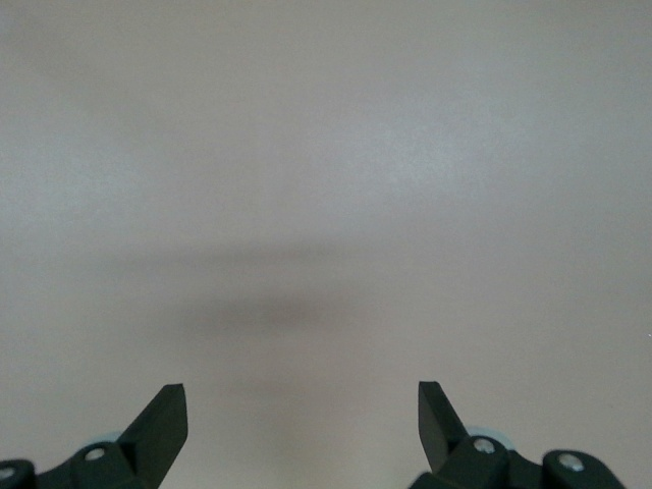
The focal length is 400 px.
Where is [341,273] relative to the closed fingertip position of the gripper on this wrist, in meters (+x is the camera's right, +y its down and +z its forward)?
(0.031, -0.018, 0.434)

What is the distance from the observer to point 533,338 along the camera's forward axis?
0.592 metres

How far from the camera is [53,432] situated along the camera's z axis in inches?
26.20

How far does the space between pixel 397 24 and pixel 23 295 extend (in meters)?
0.711

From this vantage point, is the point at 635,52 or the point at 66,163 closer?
the point at 635,52

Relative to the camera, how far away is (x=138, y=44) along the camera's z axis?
569 millimetres

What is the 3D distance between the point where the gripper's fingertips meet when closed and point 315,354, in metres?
0.467

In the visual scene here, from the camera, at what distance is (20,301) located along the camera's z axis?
2.079 ft

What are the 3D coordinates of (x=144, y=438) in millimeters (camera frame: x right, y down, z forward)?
(-54, 57, 115)

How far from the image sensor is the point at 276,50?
558 mm

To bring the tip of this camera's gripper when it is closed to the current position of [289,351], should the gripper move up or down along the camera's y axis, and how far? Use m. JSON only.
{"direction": "down", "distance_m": 0.107}

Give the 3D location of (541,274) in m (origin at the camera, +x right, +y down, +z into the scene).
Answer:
(0.314, 0.042, 0.579)

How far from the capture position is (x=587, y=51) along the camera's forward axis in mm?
533

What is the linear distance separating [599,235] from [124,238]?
28.01 inches

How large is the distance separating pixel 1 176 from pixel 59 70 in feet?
0.623

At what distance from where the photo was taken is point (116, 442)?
0.373 feet

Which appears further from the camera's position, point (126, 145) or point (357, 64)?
point (126, 145)

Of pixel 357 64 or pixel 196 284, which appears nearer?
pixel 357 64

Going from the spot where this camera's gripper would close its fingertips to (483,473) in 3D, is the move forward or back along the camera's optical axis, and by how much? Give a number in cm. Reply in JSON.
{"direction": "back", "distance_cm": 6.9}

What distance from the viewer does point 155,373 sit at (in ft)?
2.098

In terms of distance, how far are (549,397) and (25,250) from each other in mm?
855

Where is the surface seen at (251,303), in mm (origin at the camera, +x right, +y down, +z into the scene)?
(-120, 89, 613)

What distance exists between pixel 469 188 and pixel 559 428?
1.317 ft

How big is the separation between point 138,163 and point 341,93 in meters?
0.323

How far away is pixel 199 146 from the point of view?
1.919 ft
